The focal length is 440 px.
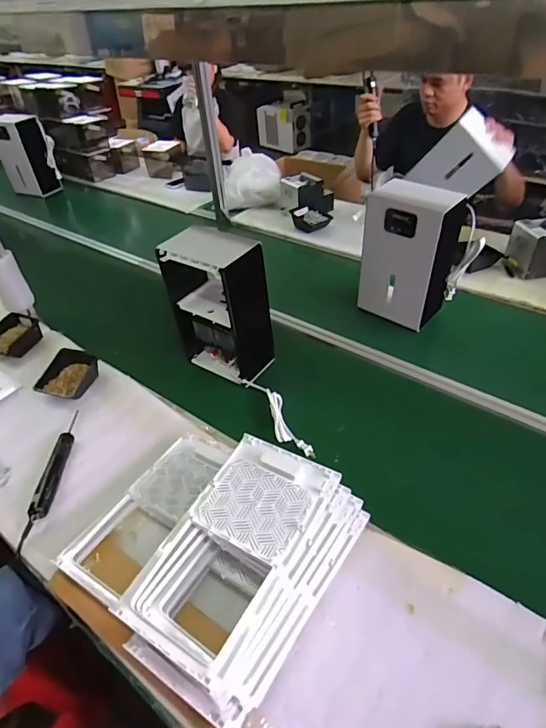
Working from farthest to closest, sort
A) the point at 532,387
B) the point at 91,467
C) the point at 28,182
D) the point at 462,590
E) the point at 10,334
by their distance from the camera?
the point at 28,182, the point at 532,387, the point at 10,334, the point at 91,467, the point at 462,590

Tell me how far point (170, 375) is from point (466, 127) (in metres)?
1.140

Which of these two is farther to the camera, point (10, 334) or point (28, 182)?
point (28, 182)

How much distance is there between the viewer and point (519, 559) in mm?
1200

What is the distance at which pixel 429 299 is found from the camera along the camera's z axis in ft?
3.896

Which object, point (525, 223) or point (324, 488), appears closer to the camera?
point (324, 488)

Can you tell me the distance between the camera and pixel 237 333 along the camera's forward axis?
1006mm

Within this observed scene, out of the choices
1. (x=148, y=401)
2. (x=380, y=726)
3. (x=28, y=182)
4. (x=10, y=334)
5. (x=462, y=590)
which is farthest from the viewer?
(x=28, y=182)

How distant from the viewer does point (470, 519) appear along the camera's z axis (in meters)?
1.270

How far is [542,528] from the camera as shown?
3.677 feet

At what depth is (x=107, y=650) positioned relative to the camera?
706mm

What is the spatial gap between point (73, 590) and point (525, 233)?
4.796 feet

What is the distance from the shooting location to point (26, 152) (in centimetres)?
223.5

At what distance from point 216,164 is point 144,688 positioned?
167.8 cm

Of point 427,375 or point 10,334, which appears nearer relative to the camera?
point 427,375

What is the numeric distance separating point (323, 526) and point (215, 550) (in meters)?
0.191

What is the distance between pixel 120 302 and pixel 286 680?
5.032 ft

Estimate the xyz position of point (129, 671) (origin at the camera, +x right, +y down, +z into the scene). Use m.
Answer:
(-0.219, 0.472, 0.677)

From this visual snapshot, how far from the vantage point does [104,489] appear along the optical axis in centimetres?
92.4

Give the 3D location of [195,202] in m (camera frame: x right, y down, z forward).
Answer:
(-0.370, -0.775, 2.117)

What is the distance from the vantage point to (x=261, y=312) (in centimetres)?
104.3

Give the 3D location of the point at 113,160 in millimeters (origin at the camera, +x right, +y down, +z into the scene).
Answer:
(-889, -1135, 2461)

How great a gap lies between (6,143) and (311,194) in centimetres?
159.5
